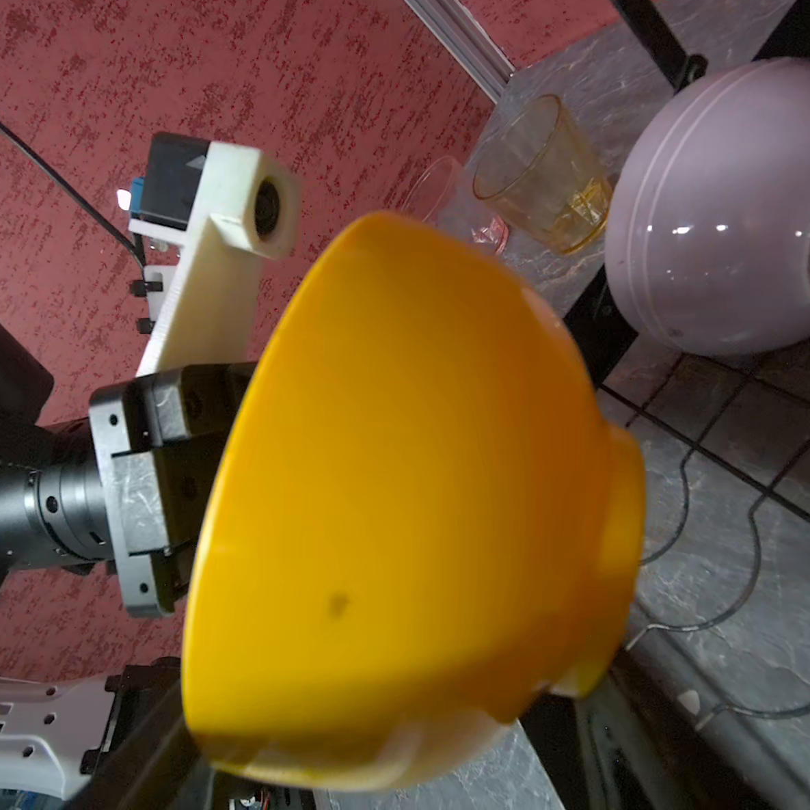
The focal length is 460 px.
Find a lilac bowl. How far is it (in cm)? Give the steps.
Location: (768, 201)
Edges: (716, 75), (802, 338)
Apparent size = sqrt((802 - 716)**2 + (338 - 75)**2) = 277 px
True size ~ 9.9 cm
Distance from the camera = focal length * true size / apparent size = 460 * 9.9 / 277 = 16.4 cm
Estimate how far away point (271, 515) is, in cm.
6.1
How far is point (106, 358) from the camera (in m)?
0.57
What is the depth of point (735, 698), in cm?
18.7
